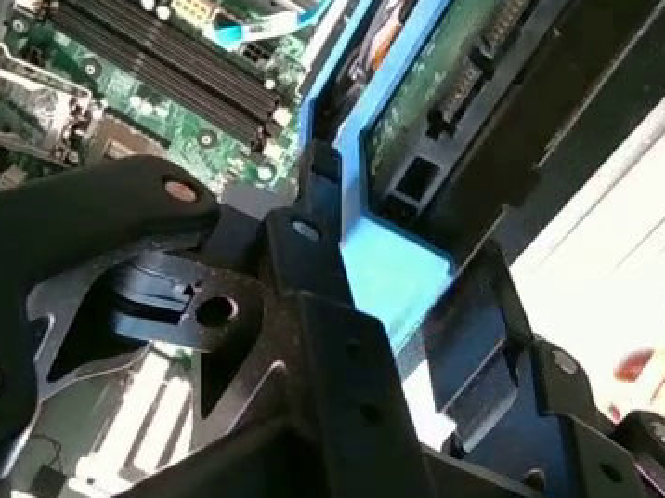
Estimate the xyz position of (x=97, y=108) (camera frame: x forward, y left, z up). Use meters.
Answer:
(0.426, 0.135, 0.080)

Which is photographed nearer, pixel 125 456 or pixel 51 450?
pixel 51 450

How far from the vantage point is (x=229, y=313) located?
0.12 metres

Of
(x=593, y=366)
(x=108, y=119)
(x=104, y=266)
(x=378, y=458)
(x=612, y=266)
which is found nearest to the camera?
(x=378, y=458)

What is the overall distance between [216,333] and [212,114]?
1.033 ft

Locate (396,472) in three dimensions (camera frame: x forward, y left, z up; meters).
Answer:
(0.074, -0.007, -0.023)

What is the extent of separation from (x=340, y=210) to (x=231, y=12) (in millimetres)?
285

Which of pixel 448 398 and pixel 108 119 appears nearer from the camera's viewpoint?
pixel 448 398

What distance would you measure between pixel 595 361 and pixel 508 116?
16.48 inches

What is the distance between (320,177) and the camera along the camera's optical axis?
0.484ft

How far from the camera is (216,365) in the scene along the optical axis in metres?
0.12

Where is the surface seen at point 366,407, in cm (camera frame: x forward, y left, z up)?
(8.1, -0.4, -1.8)

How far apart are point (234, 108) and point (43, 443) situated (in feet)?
0.70

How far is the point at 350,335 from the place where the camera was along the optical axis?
9.1cm

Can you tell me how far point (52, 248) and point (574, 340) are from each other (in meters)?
0.46

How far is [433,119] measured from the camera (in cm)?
12.8

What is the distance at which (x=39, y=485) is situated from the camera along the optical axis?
38.3cm

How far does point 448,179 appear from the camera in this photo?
12.9 centimetres

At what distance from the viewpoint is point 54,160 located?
44.2 centimetres

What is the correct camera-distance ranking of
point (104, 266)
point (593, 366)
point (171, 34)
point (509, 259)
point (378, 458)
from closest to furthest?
point (378, 458)
point (104, 266)
point (509, 259)
point (171, 34)
point (593, 366)

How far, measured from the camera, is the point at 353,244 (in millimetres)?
134

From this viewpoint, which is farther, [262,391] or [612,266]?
[612,266]
